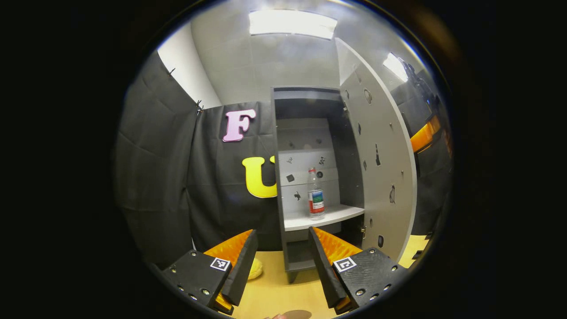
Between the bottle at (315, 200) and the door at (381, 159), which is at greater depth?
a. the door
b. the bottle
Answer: b
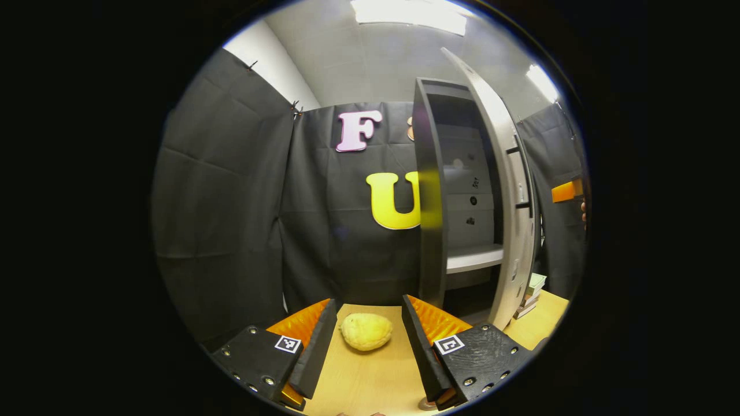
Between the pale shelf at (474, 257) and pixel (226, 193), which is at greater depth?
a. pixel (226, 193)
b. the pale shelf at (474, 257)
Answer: a
